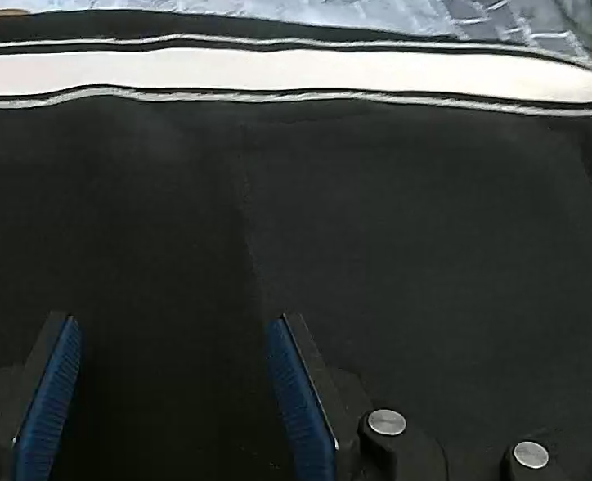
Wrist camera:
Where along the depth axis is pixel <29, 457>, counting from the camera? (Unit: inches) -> about 2.7 in
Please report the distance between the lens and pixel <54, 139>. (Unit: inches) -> about 7.2 in
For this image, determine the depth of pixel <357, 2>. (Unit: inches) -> about 14.0 in
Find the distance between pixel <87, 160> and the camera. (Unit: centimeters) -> about 17.8 cm
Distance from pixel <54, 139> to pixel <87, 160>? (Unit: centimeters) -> about 2.0 cm
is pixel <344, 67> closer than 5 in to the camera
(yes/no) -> no
